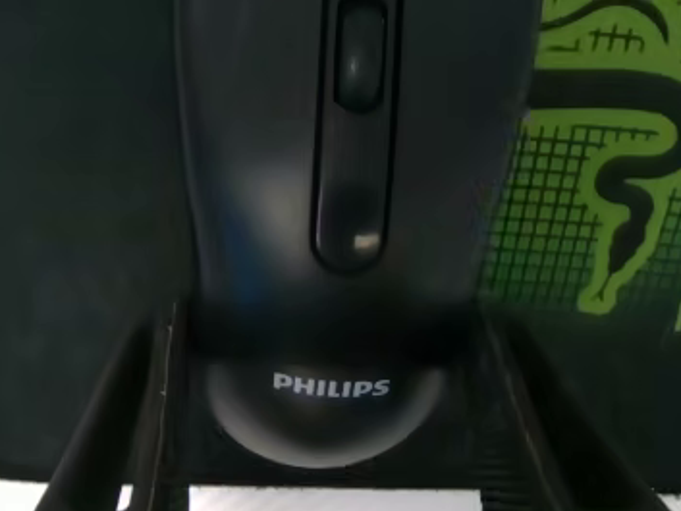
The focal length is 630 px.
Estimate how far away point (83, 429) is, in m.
0.092
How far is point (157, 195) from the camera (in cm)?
13.6
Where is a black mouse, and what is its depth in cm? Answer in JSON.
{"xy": [354, 91], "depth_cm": 8.8}
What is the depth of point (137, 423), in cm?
9.6
